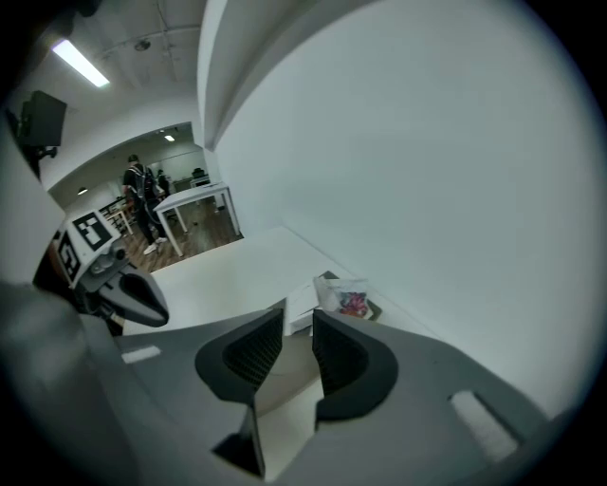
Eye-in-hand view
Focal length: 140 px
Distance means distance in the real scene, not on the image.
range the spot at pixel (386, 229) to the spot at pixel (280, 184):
41 cm
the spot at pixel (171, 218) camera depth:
289 cm
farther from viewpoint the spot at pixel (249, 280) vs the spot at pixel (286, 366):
The spot at pixel (249, 280)
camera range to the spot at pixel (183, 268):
38 cm
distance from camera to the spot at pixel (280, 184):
51 cm
